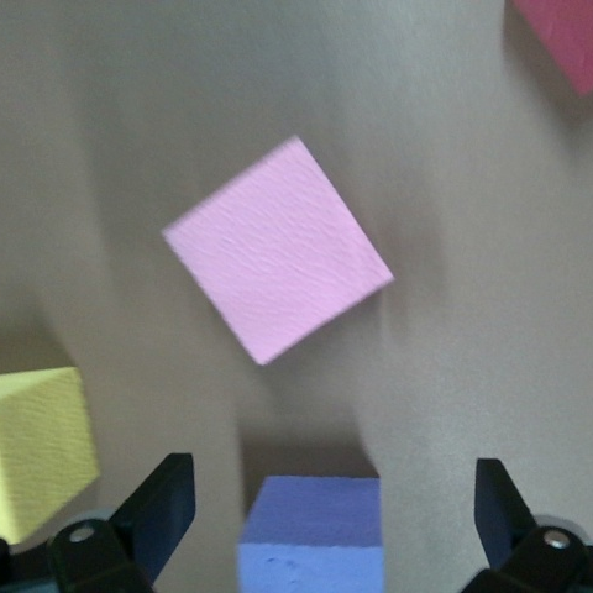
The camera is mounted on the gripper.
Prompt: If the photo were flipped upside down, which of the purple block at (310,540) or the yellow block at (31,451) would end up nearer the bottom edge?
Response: the yellow block

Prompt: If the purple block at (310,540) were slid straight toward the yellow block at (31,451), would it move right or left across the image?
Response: left

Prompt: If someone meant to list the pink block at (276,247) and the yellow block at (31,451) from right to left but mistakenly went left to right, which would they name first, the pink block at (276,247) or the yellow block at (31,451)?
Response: the yellow block

